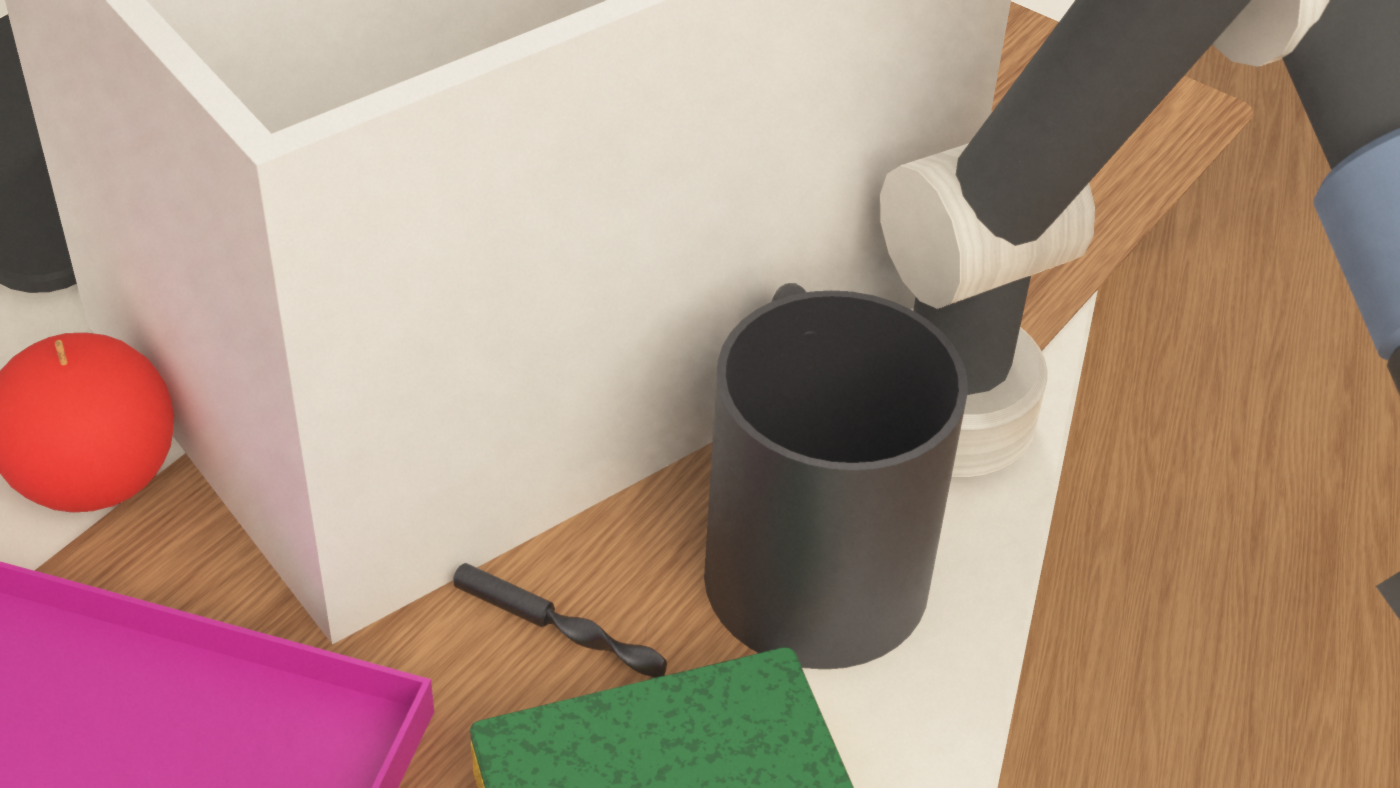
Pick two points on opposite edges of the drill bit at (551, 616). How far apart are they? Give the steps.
Real size ≈ 8.6 cm
Edge pixels: (455, 572), (665, 669)
Apparent size = sqrt((665 - 455)^2 + (669 - 572)^2) = 231 px
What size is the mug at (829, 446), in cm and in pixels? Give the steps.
Real size ≈ 12.7 cm
Edge pixels: (791, 648), (858, 293)
Apparent size = sqrt((858 - 791)^2 + (648 - 293)^2) = 361 px
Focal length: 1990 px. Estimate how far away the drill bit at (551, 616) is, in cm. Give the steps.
Distance = focal length * real size / apparent size = 1990 * 8.6 / 231 = 74.1 cm
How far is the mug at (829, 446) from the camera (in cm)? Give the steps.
Distance = focal length * real size / apparent size = 1990 * 12.7 / 361 = 70.0 cm
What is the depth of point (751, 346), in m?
0.69
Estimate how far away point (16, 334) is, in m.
0.81
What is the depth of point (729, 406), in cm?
65.1
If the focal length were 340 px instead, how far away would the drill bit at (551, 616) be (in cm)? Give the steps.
Distance = focal length * real size / apparent size = 340 * 8.6 / 231 = 12.7 cm
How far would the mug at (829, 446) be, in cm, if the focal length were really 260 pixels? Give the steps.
Distance = focal length * real size / apparent size = 260 * 12.7 / 361 = 9.1 cm
